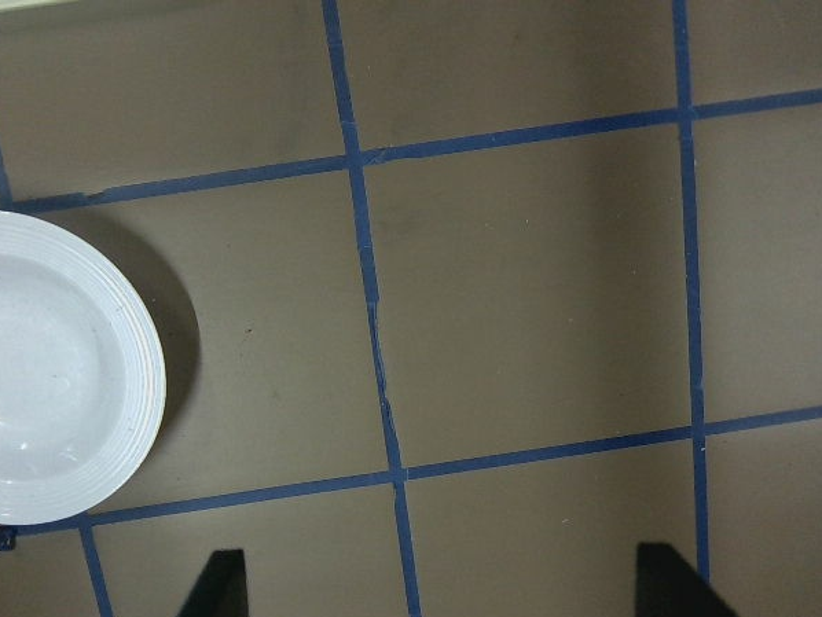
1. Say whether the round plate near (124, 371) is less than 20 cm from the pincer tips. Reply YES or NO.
NO.
